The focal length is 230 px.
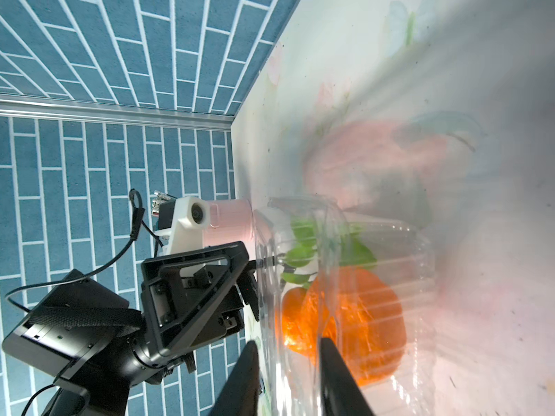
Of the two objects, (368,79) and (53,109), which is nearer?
(368,79)

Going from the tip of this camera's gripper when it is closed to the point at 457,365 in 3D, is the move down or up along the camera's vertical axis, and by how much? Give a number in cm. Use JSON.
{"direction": "down", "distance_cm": 3.1}

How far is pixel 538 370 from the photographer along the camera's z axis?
0.098 meters

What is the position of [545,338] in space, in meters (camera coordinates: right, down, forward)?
(0.115, 0.052, 0.096)

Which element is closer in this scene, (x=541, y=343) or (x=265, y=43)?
(x=541, y=343)

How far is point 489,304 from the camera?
115mm

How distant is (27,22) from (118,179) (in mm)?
311

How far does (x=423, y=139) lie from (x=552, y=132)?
0.056 meters

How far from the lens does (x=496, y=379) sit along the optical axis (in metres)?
0.113

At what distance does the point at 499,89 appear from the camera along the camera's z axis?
109 millimetres

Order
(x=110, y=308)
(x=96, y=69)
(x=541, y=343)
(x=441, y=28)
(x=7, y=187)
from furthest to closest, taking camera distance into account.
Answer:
1. (x=7, y=187)
2. (x=96, y=69)
3. (x=110, y=308)
4. (x=441, y=28)
5. (x=541, y=343)

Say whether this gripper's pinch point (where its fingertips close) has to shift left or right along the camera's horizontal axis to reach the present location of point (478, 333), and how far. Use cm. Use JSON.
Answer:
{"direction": "right", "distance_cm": 10.4}

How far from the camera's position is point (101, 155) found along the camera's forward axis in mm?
573

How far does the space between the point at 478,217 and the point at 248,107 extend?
1.400ft

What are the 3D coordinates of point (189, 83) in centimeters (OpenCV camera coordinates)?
(-18.1, -23.9, 49.5)

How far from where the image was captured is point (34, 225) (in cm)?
52.3

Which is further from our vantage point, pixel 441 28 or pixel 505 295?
pixel 441 28

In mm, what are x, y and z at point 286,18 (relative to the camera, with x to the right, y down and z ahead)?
(12, -231, 314)

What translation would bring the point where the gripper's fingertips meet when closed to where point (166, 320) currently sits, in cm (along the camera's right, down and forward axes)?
(-7.7, 1.7, 6.3)

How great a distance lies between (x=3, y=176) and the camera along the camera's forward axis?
0.509 m

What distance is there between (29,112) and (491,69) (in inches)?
29.81

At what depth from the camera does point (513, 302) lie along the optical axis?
10.6 centimetres

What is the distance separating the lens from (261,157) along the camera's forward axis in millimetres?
417

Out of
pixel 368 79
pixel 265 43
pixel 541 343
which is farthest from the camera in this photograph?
pixel 265 43

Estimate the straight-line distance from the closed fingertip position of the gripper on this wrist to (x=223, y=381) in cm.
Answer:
72.0

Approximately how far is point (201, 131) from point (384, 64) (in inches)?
22.75

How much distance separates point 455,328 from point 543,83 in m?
0.118
